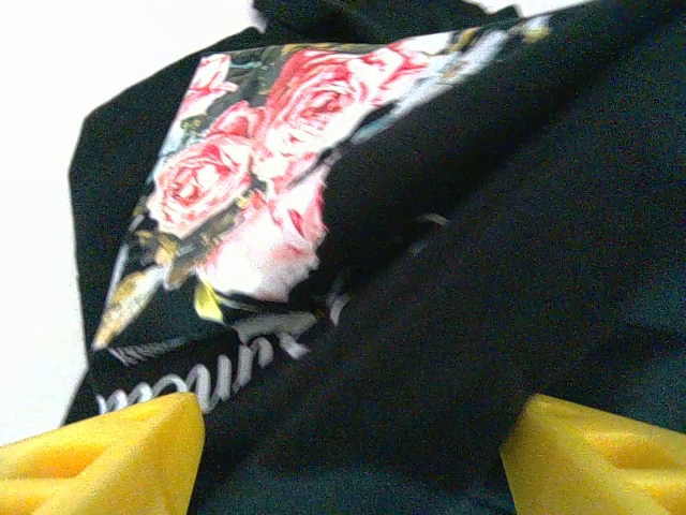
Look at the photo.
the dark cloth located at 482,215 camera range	90 millimeters.
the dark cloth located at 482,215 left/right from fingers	Right 28 millimeters.
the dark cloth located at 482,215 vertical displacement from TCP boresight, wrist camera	Up 41 millimeters.
